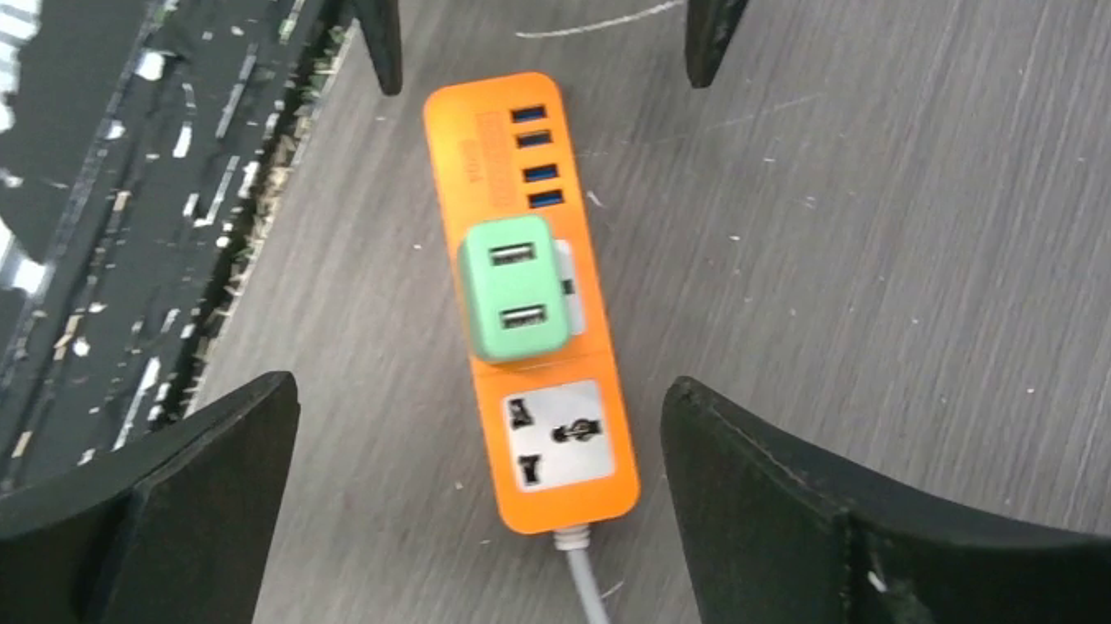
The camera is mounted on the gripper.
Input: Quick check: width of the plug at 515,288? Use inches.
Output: 1.1in.
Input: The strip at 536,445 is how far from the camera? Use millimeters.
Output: 242mm.
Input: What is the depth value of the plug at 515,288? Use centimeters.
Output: 19.9cm.
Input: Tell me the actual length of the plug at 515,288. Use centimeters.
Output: 3.9cm.
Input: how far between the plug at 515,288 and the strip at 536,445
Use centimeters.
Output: 6.8cm.
